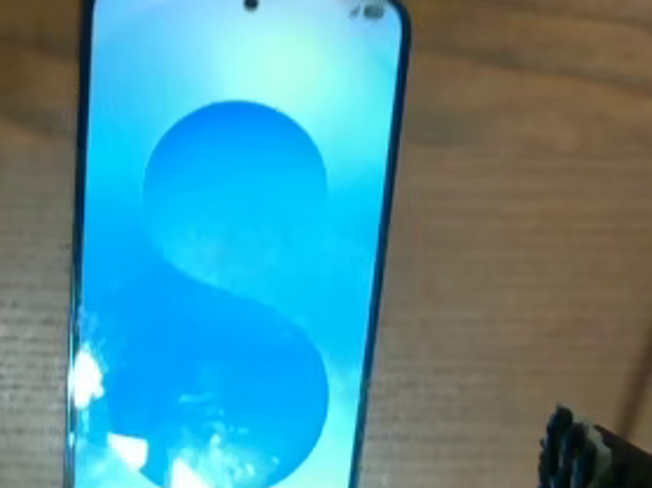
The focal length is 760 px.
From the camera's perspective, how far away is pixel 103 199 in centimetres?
17.2

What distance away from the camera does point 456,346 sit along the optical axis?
211 mm

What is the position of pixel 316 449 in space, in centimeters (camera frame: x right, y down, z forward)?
(-0.3, 5.2, 19.9)

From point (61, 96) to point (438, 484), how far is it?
145mm

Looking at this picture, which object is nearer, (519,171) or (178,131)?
(178,131)

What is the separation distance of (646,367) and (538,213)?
55 millimetres

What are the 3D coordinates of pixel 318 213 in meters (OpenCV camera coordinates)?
(-0.002, -0.007, 0.183)

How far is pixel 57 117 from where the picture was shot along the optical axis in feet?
0.57

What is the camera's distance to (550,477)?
0.355 feet

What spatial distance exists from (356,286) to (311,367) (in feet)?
0.08

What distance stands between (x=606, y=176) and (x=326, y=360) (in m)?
0.09

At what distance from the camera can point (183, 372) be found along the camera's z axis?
0.611 feet

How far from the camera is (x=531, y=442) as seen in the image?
22.3 cm

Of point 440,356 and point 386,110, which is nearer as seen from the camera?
point 386,110

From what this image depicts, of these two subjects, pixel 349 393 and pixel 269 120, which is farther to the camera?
pixel 349 393

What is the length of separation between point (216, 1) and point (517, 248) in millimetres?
101

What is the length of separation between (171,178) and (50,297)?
0.146 ft

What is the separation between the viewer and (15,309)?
7.15 inches

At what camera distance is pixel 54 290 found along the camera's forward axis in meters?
0.18

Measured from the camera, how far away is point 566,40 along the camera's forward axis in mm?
196

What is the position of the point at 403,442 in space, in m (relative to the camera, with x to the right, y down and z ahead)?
(0.020, 0.053, 0.214)
